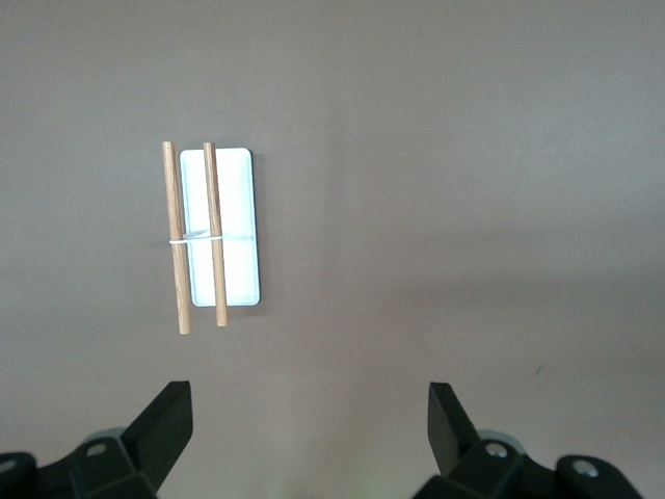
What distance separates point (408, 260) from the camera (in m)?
0.629

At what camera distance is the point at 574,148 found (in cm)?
60.1

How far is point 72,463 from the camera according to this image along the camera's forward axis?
0.328ft

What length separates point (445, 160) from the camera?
23.89 inches

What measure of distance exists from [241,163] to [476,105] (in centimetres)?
36.1

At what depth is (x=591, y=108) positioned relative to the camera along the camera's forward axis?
1.945 ft

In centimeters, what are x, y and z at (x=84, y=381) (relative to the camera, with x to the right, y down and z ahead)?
(-41.9, 21.2, 66.6)

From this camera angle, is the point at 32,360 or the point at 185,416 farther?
the point at 32,360

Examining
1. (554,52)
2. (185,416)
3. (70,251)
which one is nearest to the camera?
(185,416)

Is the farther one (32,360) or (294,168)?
(32,360)

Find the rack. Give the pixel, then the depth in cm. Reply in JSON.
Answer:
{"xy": [218, 234], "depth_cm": 52.1}

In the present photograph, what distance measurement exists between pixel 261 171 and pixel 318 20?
233 millimetres

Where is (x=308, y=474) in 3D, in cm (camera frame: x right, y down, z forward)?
(-4.7, 37.7, 68.5)

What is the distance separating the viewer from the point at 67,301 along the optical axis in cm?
64.7

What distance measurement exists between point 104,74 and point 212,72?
0.163 meters

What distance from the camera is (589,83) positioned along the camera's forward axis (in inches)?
23.15

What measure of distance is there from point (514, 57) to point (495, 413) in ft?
1.826

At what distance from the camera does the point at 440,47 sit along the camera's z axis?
1.915ft
